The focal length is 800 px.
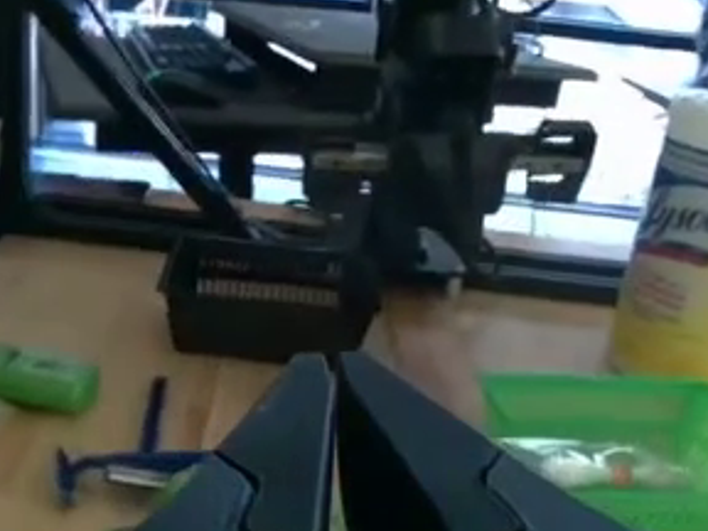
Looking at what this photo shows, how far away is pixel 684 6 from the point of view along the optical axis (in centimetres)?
345.2

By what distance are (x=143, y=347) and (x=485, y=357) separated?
25.6 cm

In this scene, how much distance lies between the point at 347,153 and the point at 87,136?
1.722 ft

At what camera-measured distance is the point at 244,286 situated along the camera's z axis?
2.076 feet

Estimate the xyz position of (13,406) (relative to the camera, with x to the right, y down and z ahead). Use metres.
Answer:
(-0.205, 0.085, 0.460)

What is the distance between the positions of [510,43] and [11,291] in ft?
1.349

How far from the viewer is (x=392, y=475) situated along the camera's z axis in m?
0.077

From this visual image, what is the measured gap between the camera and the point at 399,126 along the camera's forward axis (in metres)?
0.527

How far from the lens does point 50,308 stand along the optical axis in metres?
0.586

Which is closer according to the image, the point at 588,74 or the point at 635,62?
the point at 588,74

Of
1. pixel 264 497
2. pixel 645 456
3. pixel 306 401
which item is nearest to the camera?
pixel 264 497

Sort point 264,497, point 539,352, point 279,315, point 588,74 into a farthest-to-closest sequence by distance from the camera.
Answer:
point 588,74 → point 539,352 → point 279,315 → point 264,497

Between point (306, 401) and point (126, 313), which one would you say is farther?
point (126, 313)

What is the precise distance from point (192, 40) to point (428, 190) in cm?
88.1

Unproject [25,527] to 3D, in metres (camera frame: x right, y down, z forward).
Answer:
(-0.161, 0.128, 0.376)

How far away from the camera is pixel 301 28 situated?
3.940 feet

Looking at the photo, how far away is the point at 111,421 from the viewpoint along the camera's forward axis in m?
0.467

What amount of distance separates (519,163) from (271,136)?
55.5 centimetres

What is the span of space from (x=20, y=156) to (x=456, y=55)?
1.329ft

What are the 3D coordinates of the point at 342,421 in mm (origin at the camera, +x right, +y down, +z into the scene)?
(-2, 17, 90)

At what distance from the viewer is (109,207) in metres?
0.750

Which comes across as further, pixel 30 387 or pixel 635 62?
pixel 635 62

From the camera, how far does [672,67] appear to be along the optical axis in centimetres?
351.2
